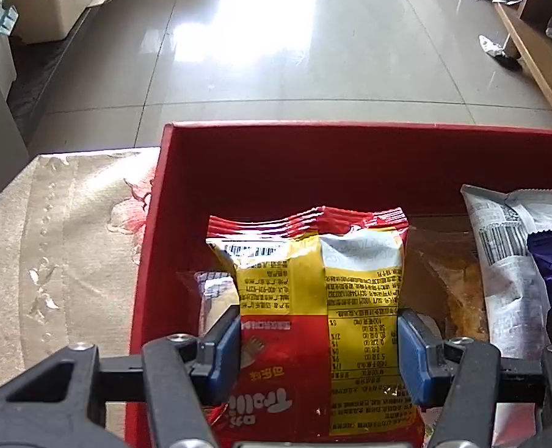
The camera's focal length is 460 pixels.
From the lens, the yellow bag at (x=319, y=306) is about 13.6 cm away.
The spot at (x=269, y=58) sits 83.6 cm from the camera.
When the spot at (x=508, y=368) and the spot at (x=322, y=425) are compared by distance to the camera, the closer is the spot at (x=508, y=368).
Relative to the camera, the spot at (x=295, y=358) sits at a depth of 13.0 cm.
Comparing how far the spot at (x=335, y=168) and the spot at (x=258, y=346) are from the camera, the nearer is the spot at (x=258, y=346).
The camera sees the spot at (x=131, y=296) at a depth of 24.1 cm.
